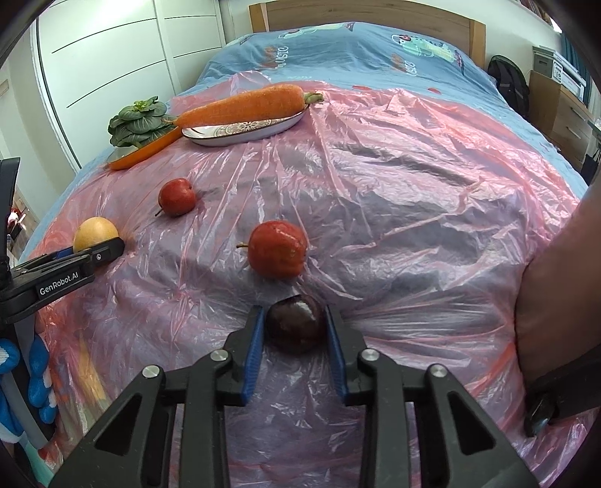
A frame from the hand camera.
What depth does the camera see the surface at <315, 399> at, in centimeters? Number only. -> 8.7
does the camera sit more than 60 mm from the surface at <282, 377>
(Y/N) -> Y.
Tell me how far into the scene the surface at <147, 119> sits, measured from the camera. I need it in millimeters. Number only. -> 282
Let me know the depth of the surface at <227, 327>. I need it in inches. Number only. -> 4.4
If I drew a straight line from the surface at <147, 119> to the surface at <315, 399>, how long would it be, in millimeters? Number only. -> 431
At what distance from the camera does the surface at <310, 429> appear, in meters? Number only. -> 0.078
